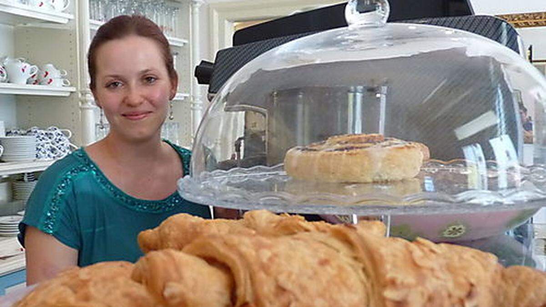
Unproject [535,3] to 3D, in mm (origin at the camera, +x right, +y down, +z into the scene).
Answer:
(1133, -648, 2506)

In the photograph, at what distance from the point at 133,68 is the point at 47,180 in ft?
1.00

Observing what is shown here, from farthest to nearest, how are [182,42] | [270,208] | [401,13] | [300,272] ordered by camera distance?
[182,42] → [401,13] → [270,208] → [300,272]

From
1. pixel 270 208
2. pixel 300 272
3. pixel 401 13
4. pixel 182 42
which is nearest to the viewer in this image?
pixel 300 272

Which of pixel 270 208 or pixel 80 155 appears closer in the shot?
pixel 270 208

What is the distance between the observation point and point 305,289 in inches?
11.8

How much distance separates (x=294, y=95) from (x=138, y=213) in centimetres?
62

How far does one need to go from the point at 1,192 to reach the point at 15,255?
531 mm

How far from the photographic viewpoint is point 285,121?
0.76 meters

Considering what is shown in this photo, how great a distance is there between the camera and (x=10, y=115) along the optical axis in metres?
2.63

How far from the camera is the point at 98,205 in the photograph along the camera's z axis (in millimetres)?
1258

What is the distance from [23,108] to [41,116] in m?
0.09

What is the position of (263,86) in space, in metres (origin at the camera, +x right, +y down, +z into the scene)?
(-0.01, -0.09, 0.78)

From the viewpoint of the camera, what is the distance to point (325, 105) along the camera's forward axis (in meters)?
0.75

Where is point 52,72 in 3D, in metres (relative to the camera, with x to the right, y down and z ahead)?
(-0.96, -0.35, 2.53)

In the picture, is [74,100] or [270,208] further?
[74,100]

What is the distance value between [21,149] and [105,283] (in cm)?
217

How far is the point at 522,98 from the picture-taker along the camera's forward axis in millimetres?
721

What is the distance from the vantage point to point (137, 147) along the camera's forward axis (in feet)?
4.36

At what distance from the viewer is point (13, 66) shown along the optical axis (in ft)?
7.68

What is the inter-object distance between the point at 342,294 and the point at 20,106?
8.70 ft

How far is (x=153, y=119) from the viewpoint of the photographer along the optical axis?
1279 mm

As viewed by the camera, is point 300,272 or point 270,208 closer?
point 300,272
